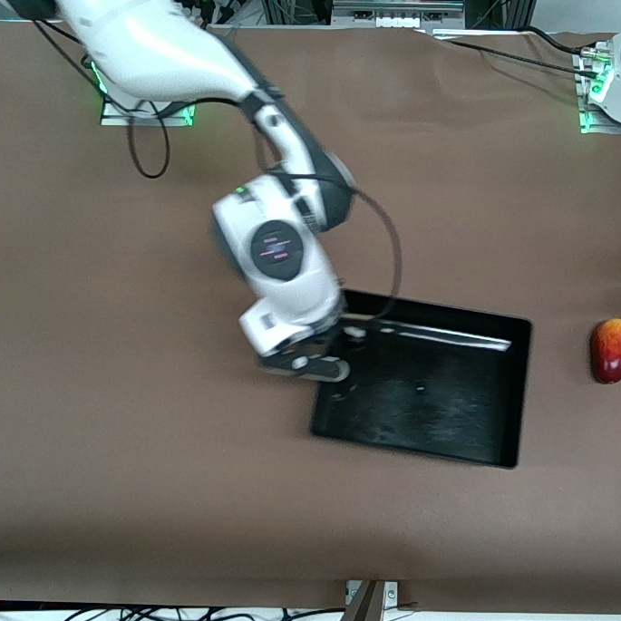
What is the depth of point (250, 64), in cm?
66.8
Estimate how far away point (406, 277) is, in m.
1.144
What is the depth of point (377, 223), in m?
1.184
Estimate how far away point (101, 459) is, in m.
1.032
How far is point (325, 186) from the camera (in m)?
0.694
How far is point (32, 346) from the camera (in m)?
1.099
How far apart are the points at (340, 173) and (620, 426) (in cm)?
68.7
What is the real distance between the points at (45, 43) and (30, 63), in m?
0.060
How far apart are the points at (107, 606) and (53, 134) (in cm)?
94.2
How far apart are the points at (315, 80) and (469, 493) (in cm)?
91.1
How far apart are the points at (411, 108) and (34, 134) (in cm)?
80.0
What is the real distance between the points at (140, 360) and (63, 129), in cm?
55.6
